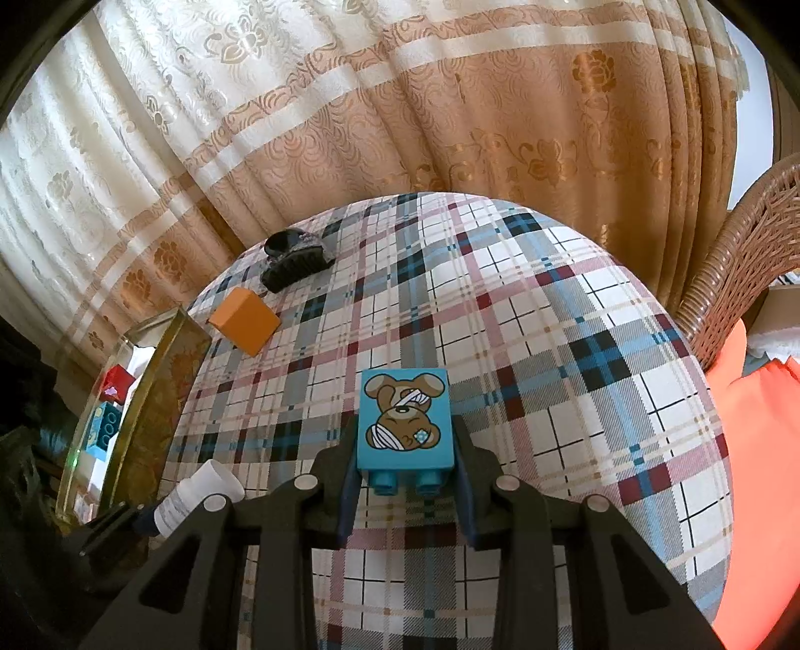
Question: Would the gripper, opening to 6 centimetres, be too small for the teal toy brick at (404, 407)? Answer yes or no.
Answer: No.

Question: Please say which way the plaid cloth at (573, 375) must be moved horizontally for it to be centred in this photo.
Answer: Left.

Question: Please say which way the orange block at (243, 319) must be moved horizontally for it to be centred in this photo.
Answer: Right.

